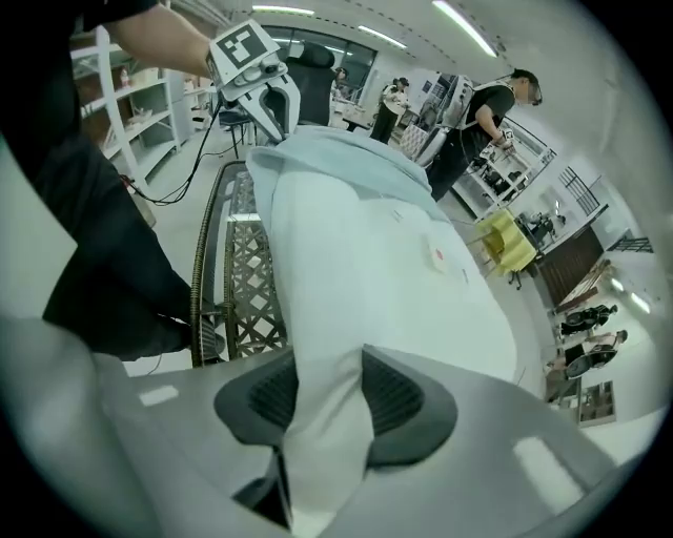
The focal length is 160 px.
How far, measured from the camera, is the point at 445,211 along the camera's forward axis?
6.991 ft

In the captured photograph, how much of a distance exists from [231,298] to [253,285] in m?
0.043

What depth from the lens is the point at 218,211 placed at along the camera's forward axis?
11.48 inches

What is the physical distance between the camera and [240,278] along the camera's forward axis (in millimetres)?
246

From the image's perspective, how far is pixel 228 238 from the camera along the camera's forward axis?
27.3 centimetres

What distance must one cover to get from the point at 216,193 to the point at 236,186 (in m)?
0.056

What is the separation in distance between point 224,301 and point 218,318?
0.099 ft

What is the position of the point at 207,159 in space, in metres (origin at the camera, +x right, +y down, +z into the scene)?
(-1.539, -1.326, 1.370)

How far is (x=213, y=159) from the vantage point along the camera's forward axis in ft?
4.550

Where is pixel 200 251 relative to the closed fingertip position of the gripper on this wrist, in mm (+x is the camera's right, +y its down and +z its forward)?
(-233, -84, 125)

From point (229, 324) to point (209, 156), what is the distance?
2353 mm

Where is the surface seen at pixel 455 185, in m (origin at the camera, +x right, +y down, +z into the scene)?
(2.461, -1.709, 2.559)

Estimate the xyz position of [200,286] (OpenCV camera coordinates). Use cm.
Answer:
(-21.9, 2.8, 21.1)

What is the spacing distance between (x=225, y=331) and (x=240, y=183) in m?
0.354

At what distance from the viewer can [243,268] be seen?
0.836 feet

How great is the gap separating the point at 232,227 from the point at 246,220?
0.106 ft

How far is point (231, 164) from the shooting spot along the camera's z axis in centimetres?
36.4

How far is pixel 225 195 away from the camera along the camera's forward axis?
0.319m

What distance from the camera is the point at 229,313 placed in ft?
0.718
